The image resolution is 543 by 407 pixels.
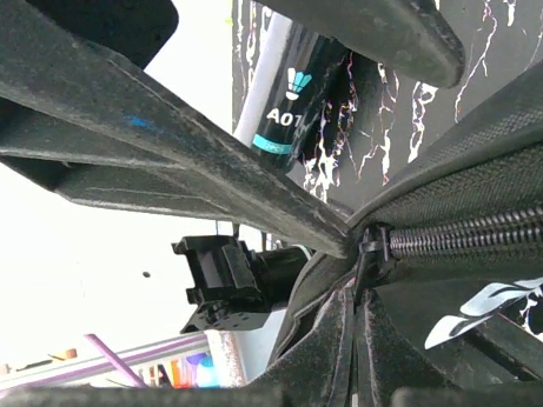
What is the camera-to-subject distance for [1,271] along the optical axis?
388mm

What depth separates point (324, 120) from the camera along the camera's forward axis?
1.596 ft

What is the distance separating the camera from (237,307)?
1.486 feet

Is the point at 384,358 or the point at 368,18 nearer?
the point at 384,358

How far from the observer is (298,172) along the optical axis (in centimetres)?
55.3

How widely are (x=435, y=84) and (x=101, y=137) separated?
7.8cm

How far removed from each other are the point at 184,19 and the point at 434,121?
46.8 cm

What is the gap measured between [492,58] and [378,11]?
0.214 m

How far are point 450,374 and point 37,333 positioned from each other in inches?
12.15

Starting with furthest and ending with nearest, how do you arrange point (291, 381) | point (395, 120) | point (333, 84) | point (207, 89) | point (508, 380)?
1. point (207, 89)
2. point (333, 84)
3. point (395, 120)
4. point (508, 380)
5. point (291, 381)

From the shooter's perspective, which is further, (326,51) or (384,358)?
(326,51)

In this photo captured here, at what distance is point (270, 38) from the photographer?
1.422 ft

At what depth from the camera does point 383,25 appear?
0.119 metres

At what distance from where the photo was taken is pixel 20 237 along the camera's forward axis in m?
0.726

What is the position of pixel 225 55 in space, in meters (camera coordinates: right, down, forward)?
(-0.059, -0.201, 0.728)

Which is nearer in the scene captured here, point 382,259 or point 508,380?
point 382,259

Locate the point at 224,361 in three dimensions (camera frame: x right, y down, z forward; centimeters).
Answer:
(-7.1, 24.7, 80.4)

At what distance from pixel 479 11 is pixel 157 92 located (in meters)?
0.270

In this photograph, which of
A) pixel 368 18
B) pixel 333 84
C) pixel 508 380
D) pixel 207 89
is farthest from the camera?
pixel 207 89

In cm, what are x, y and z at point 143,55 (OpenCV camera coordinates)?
(-3.4, -4.0, 15.1)

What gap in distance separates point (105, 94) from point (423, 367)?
0.072 meters

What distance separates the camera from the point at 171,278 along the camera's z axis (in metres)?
0.446

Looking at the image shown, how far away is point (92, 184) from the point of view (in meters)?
0.140
